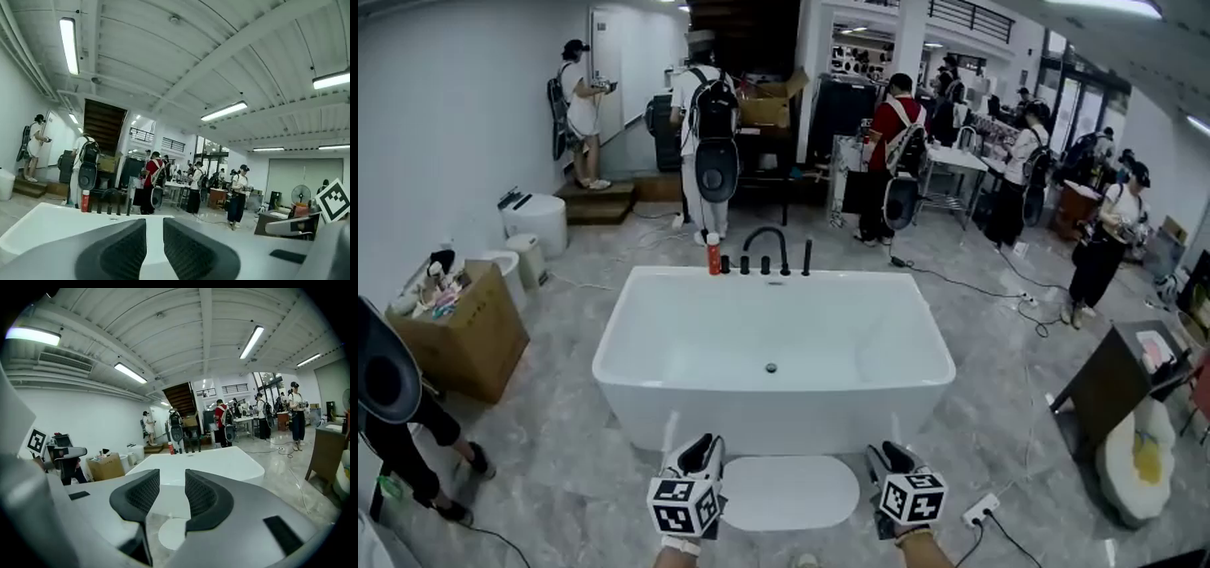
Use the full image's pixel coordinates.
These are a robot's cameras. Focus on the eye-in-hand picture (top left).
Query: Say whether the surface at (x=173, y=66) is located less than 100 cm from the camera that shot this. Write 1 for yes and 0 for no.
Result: 0
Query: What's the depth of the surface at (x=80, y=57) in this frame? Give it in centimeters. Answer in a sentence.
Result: In camera coordinates, the surface at (x=80, y=57) has a depth of 169.8 cm.
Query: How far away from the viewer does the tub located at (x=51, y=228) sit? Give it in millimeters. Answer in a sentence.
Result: The distance from the camera to the tub located at (x=51, y=228) is 432 mm.
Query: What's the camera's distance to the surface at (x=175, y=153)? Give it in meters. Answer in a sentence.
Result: Seen from the camera, the surface at (x=175, y=153) lies at a depth of 5.168 m.
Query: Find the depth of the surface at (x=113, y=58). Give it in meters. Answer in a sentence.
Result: The estimated depth of the surface at (x=113, y=58) from the camera is 1.877 m.
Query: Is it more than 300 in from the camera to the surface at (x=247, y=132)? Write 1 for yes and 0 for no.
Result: 0
